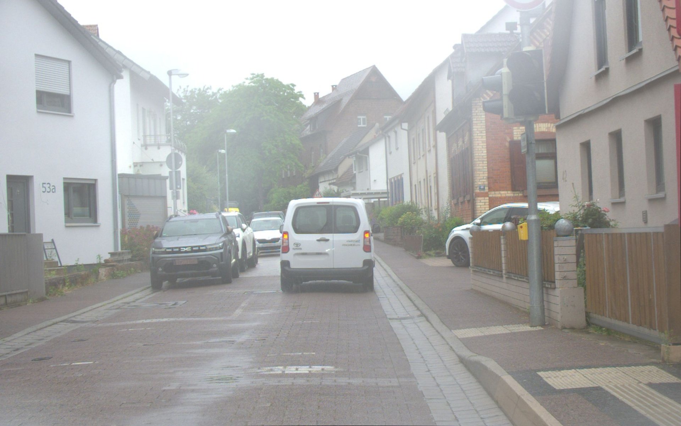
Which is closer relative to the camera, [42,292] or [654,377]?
[654,377]

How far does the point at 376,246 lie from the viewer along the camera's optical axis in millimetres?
22326

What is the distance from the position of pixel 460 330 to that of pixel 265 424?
6.45 meters

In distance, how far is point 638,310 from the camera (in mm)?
11478

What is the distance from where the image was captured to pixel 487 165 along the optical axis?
122 ft

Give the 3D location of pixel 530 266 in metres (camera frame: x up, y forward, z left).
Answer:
(-0.75, 15.96, -2.52)

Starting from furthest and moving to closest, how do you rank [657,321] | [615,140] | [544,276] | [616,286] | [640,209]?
[615,140] → [640,209] → [544,276] → [616,286] → [657,321]

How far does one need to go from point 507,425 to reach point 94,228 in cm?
2521

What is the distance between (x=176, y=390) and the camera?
10.5 m

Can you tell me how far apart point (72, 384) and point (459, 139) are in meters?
35.8

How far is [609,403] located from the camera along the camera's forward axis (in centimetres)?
789

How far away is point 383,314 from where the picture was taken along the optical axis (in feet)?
59.0

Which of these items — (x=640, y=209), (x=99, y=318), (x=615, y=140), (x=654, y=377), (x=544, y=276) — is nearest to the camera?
(x=654, y=377)

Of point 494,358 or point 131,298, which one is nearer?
point 494,358

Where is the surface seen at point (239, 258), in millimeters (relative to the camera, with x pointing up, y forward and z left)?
(-1098, 26991, 2202)

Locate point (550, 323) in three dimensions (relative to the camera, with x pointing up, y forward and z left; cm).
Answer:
(-131, 1389, -243)

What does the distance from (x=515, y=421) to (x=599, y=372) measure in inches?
43.9

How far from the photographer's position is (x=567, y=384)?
28.7 feet

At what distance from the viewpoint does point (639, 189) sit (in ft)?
54.7

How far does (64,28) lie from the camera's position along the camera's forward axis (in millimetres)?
31556

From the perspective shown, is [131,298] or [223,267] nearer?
[131,298]

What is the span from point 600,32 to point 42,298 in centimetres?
1178

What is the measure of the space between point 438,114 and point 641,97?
39444 millimetres
